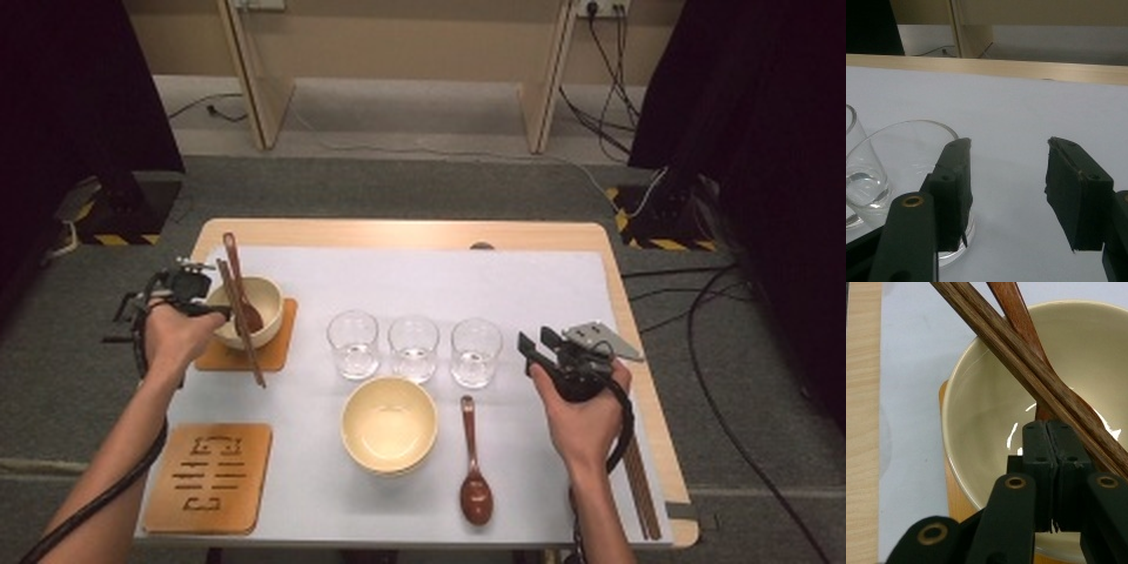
The 3D distance between the wooden spoon near (1013, 309) and point (889, 519) comes to 5.7 inches.
Point (1083, 343) lies at a distance from point (859, 410) of about 7.2 inches.
From the lens, point (859, 410) is about 8.8 inches away.
Checking point (1034, 387) against the wooden spoon near (1013, 309), the farther from the camera turns out to be the wooden spoon near (1013, 309).
